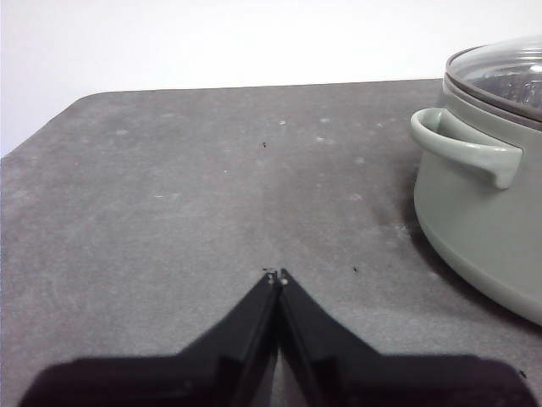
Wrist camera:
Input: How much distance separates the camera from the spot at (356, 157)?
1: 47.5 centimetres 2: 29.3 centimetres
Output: 1
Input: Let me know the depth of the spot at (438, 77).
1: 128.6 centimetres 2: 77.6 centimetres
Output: 2
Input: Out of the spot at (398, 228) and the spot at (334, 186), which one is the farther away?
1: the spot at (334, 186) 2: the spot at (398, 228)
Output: 1
